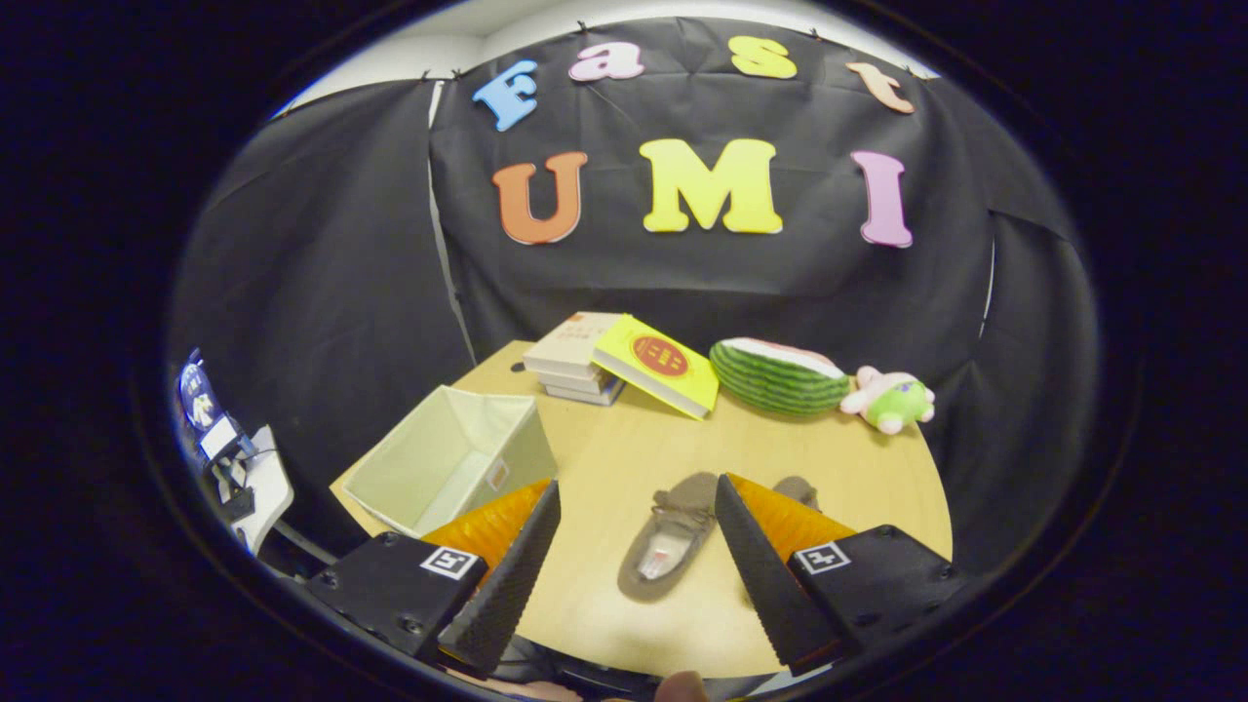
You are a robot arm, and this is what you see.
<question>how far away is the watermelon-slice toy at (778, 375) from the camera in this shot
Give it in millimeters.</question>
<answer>535</answer>
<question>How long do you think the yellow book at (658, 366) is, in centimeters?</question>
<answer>27.1</answer>
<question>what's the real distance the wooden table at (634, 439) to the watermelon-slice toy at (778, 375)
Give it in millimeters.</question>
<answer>302</answer>
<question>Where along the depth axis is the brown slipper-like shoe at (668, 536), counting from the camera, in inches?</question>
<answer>13.4</answer>
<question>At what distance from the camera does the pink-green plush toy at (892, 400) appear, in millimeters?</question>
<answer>420</answer>
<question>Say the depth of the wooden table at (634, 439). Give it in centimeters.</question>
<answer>57.5</answer>
